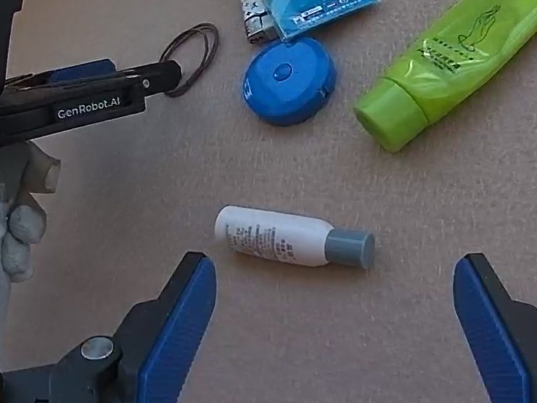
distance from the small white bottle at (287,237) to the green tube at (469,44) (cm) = 11.9
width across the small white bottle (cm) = 2.1
